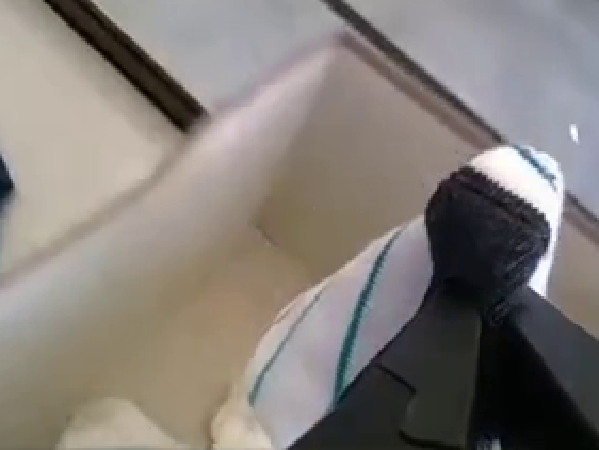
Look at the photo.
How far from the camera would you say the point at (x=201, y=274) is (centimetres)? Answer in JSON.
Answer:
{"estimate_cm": 47.2}
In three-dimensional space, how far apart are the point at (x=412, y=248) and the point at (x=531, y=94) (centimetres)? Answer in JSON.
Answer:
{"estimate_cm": 218.4}
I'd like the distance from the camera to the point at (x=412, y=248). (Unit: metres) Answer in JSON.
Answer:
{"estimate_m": 0.119}
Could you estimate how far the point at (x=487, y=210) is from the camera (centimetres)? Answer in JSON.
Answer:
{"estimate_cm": 9.2}
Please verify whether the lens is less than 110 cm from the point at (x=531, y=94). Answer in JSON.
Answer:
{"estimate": false}
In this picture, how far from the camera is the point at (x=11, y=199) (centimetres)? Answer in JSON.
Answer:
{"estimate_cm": 49.0}
